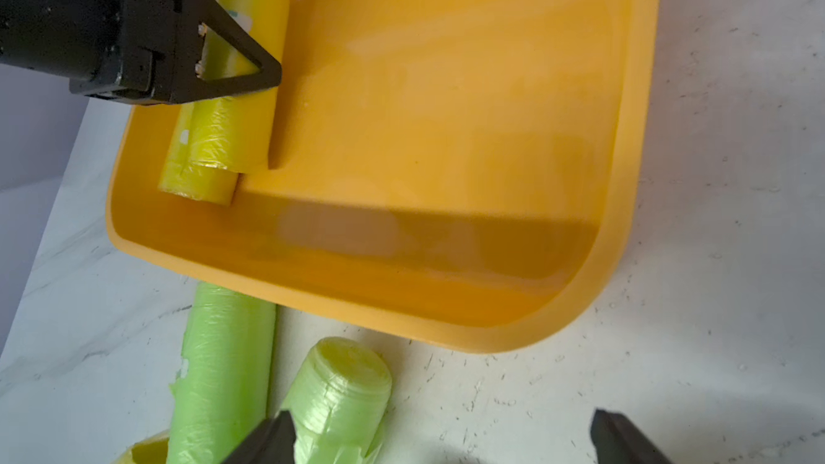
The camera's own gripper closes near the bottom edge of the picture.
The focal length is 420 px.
Operator question: how far should I jog the arm left/right and up/down to center on the yellow roll at (x=231, y=122)? Reply in plain English.
5.7 inches left and 0.1 inches up to line up with the yellow roll at (x=231, y=122).
